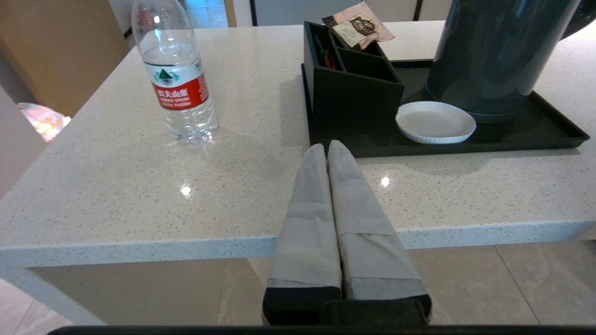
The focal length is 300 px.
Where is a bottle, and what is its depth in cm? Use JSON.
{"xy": [162, 30], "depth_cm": 27.7}
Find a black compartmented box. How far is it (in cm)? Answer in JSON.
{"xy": [356, 92], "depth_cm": 37.5}
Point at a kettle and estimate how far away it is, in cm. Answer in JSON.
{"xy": [501, 35], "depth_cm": 35.1}
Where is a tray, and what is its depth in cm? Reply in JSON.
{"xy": [541, 129], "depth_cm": 41.7}
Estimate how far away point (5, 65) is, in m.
1.34
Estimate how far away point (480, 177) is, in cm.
35.4
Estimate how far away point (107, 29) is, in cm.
220.0
